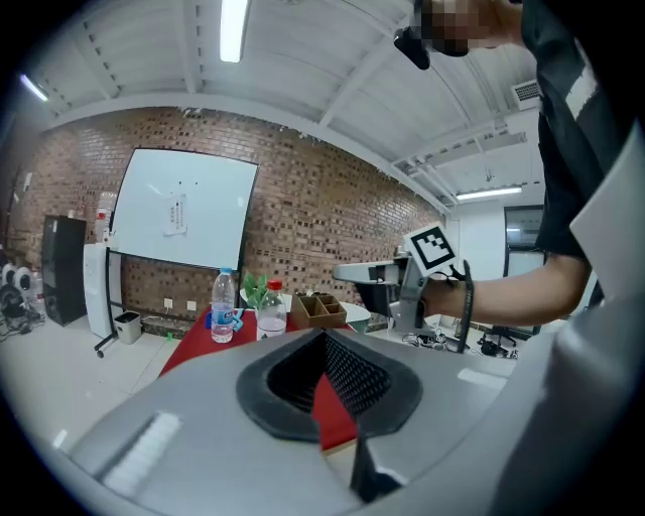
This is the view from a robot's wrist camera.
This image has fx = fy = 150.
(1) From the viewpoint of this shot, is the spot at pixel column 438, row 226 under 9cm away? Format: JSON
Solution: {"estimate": false}
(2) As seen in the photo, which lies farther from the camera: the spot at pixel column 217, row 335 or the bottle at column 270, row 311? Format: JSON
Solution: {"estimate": "spot at pixel column 217, row 335"}
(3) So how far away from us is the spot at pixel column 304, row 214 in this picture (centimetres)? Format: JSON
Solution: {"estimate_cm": 163.2}
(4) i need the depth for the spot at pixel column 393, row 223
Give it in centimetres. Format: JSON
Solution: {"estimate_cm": 224.3}
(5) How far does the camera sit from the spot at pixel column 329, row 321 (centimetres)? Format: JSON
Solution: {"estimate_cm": 57.2}
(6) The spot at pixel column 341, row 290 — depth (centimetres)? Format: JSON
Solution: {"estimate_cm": 188.1}
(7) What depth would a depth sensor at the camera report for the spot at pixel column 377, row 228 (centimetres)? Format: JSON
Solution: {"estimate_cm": 210.0}
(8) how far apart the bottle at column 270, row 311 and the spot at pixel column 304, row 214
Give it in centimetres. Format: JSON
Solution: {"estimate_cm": 145.3}
